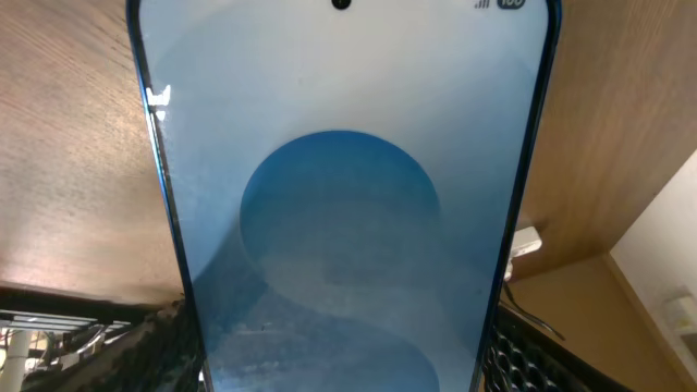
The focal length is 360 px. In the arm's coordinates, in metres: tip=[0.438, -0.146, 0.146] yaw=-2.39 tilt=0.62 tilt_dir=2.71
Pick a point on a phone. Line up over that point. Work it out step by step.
Phone: pixel (342, 110)
Where the gripper would land: (345, 321)
Error right in the image ≈ 0.007 m
Error up in the image ≈ 0.046 m
Image right, in the arm's axes = (cos(yaw), sin(yaw)) = (cos(-2.39), sin(-2.39)) = (-0.731, -0.683)
Image up, in the arm's axes = (-sin(yaw), cos(yaw)) = (0.683, -0.731)
Move = error right * image right + error up * image up = 0.007 * (-0.731, -0.683) + 0.046 * (0.683, -0.731) = (0.026, -0.038) m
New position = tip + move = (0.438, -0.146) + (0.026, -0.038) = (0.464, -0.184) m
Length of the move = sqrt(0.026^2 + (-0.038)^2) = 0.046 m
Already lined up (within 0.02 m)? 0.046 >= 0.02, so no
